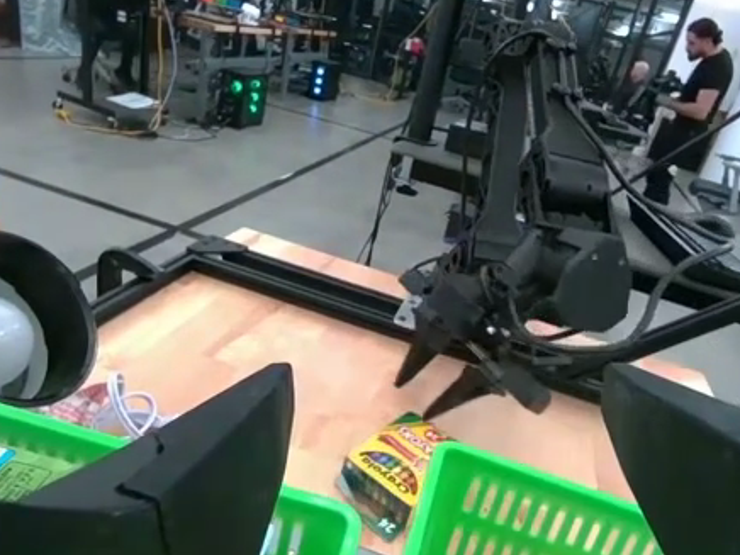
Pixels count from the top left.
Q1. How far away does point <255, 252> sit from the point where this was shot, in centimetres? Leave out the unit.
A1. 78.6

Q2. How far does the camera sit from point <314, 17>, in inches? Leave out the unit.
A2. 218.4

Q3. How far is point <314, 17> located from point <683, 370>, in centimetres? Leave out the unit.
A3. 560.5

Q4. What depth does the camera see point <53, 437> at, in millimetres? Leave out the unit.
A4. 185

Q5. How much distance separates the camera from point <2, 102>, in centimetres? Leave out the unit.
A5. 404.2

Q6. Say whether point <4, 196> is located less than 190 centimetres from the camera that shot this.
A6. No

